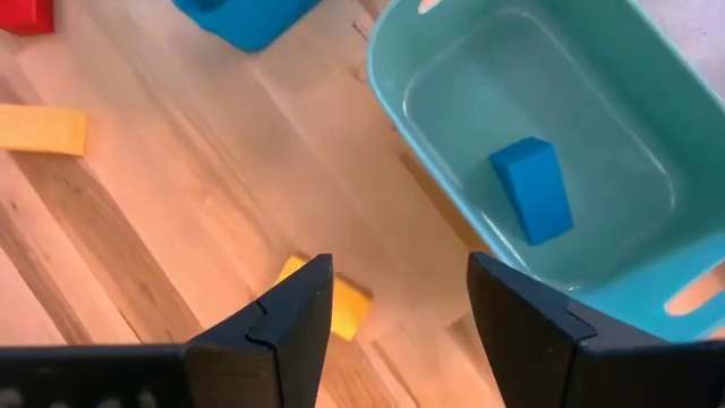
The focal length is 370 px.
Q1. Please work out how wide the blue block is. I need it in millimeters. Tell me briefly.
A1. About 33 mm, judging by the image.

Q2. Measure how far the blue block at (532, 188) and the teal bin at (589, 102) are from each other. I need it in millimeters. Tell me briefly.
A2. They're about 75 mm apart.

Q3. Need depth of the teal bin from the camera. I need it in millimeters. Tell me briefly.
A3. 241 mm from the camera.

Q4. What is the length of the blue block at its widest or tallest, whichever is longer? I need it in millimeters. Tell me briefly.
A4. Around 65 mm, longest side.

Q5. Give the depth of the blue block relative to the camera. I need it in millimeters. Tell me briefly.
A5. 225 mm.

